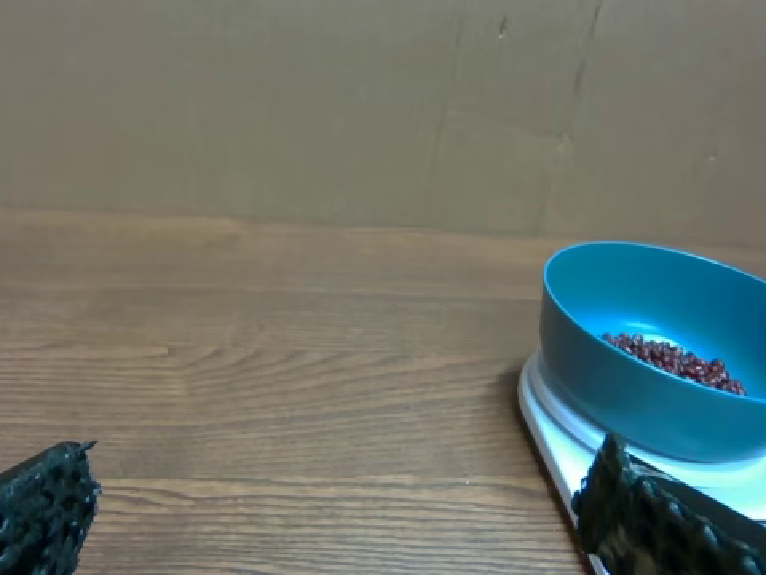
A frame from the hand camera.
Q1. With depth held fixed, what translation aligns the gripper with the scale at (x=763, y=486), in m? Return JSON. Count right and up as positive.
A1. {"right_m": 0.238, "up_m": -0.158}

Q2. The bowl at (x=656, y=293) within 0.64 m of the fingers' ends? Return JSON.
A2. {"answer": true}

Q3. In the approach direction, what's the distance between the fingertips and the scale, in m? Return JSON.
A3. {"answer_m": 0.144}

